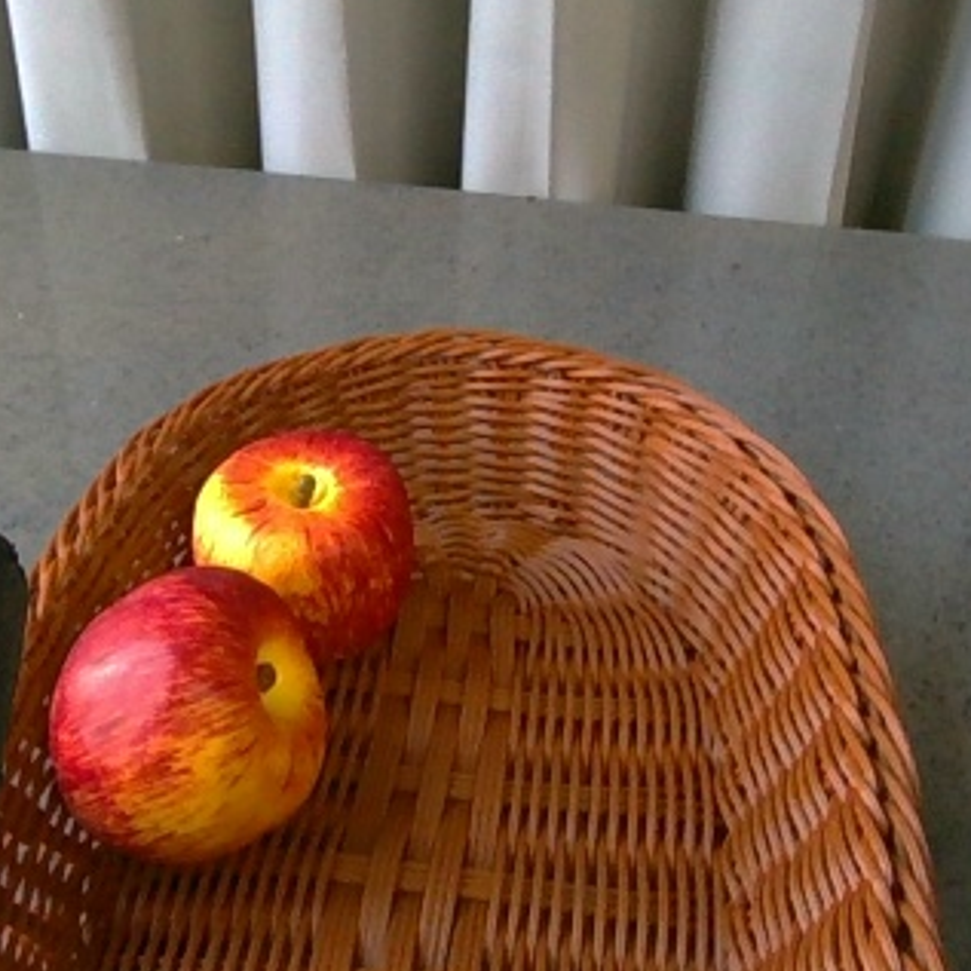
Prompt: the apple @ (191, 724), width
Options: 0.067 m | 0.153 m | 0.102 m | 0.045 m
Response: 0.067 m

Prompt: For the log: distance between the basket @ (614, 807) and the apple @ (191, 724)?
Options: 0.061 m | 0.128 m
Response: 0.128 m

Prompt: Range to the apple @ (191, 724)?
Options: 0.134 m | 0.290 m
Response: 0.290 m

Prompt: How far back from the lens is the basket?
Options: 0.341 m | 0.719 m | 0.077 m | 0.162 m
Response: 0.341 m

